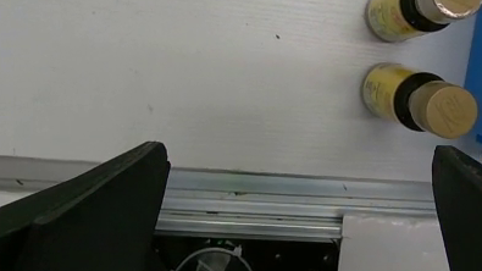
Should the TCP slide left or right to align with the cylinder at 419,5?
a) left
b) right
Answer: b)
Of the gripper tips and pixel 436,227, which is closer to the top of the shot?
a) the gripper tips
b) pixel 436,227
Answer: a)
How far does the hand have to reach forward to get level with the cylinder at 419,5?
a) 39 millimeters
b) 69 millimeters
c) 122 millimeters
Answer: c)
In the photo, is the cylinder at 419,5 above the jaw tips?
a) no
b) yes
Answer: b)
